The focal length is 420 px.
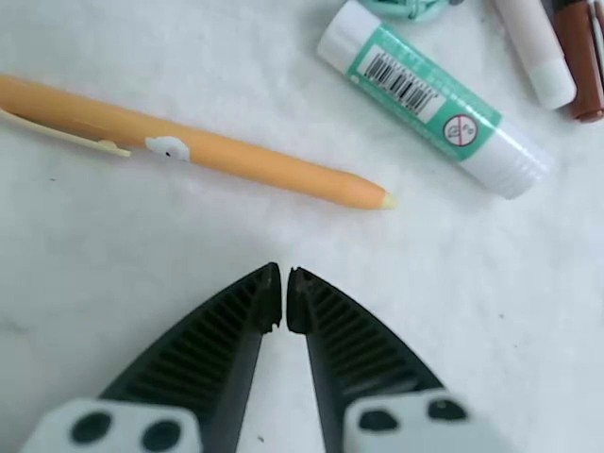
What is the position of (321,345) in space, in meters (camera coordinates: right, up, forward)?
(0.003, -0.028, 0.101)

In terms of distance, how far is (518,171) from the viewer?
0.489 ft

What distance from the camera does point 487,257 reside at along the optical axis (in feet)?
0.529

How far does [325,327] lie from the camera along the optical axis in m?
0.107

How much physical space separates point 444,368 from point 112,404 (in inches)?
4.60

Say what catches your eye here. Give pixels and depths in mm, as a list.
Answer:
- white pen (533, 48): 155 mm
- brown pen (578, 66): 155 mm
- yellow pen (190, 145): 132 mm
- glue stick (434, 99): 144 mm

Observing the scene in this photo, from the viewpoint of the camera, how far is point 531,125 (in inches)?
6.57

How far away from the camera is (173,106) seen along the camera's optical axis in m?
0.146

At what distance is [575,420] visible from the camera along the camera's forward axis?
0.163 meters

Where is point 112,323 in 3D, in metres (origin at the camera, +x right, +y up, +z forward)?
(-0.064, -0.031, 0.139)

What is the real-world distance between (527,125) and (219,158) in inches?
4.69

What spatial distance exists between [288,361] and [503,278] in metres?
0.087

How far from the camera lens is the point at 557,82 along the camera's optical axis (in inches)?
6.14

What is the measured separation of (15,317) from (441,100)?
0.509ft

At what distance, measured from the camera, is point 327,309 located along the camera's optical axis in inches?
4.52
